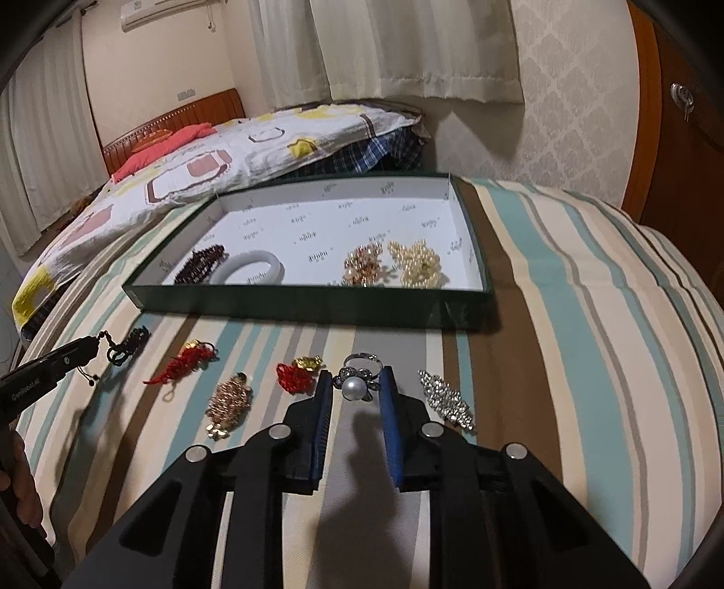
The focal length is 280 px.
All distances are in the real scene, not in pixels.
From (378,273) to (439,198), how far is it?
0.530 ft

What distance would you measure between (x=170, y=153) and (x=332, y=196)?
2.016 m

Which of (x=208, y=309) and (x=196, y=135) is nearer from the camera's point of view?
(x=208, y=309)

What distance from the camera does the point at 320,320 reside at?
188 millimetres

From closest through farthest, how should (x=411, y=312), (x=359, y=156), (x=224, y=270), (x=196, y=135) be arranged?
(x=411, y=312)
(x=224, y=270)
(x=359, y=156)
(x=196, y=135)

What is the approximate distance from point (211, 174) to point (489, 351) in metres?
0.754

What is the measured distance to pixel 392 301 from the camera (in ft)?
0.532

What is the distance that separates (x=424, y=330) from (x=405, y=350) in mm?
20

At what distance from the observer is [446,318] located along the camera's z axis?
0.165 metres

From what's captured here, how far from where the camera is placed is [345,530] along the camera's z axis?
0.322 ft

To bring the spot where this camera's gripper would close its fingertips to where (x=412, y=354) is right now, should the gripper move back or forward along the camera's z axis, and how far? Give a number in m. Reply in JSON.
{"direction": "forward", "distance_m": 0.035}

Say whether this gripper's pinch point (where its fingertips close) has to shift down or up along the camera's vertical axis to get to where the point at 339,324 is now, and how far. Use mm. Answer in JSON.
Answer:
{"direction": "up", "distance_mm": 27}

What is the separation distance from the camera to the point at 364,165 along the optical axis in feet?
2.531

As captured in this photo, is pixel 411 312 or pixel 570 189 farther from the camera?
pixel 570 189

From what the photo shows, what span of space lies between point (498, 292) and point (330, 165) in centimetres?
73.0

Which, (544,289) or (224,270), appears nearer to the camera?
(544,289)

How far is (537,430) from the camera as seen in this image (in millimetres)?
115

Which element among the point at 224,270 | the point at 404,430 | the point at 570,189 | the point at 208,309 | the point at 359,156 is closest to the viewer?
the point at 404,430

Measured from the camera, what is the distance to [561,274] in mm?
192

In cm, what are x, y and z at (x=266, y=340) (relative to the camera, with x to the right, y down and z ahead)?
(-6.1, 2.1, 18.7)

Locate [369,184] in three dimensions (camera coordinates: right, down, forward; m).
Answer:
(0.020, -0.153, 0.313)

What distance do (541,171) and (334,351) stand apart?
80.9cm

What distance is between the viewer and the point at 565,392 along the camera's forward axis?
124 millimetres

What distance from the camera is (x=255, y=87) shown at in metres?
1.661

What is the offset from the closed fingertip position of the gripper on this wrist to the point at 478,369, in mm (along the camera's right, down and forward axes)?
(72, -1, 20)

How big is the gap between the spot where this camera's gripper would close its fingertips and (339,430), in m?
0.029

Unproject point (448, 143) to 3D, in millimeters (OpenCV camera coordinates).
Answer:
(329, -577, 793)
